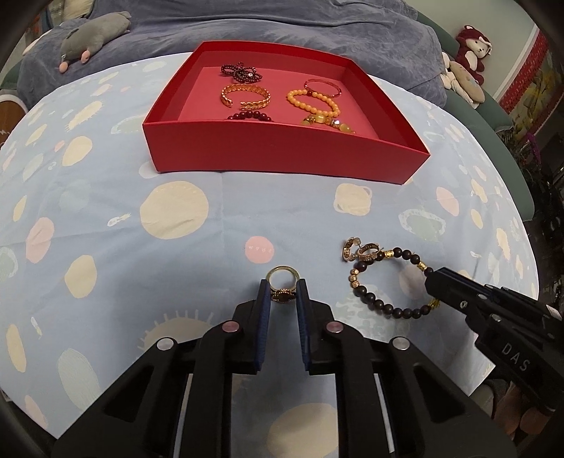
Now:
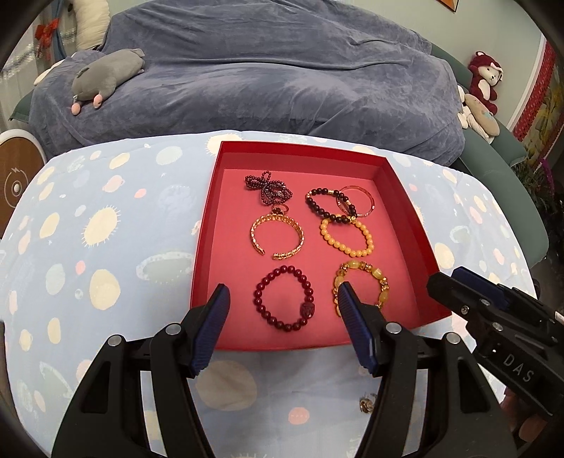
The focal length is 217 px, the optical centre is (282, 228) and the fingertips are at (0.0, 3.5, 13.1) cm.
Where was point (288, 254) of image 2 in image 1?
[254, 103]
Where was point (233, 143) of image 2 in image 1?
[213, 43]
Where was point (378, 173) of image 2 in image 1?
[346, 73]
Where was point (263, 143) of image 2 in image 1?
[239, 42]
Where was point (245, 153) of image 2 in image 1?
[223, 51]
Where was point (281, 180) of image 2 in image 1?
[253, 68]
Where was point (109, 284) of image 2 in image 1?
[82, 145]
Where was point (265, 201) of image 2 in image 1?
[238, 79]
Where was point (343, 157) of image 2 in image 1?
[312, 56]
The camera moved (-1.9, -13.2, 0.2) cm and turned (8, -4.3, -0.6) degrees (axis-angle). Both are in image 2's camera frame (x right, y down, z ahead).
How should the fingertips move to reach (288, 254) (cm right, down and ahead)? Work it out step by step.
Same point in image 1: (254, 103)
Lens distortion: too large to triangulate
Depth by eye: about 22.3 cm
Right of the camera = (x - centre x) * depth / focal length = (288 - 282) * 22.3 / 217 = 0.6 cm
Down from the camera = (y - centre y) * depth / focal length = (254 - 228) * 22.3 / 217 = 2.7 cm
From the fingertips = (right, down, depth) - fingertips = (0.6, 2.7, 22.3) - (0.0, 3.5, 13.1) = (0.6, -0.8, 9.2) cm
Between the fingers? no
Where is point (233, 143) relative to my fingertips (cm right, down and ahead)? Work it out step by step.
Same point in image 1: (213, 43)
Lens distortion: too large to triangulate
Depth by eye: about 26.3 cm
Right of the camera: about -6.3 cm
Down from the camera: about -11.1 cm
From the fingertips = (right, down, depth) - fingertips = (-6.3, -11.1, 26.3) - (0.0, 3.5, 13.1) = (-6.3, -14.6, 13.2) cm
Between the fingers? no
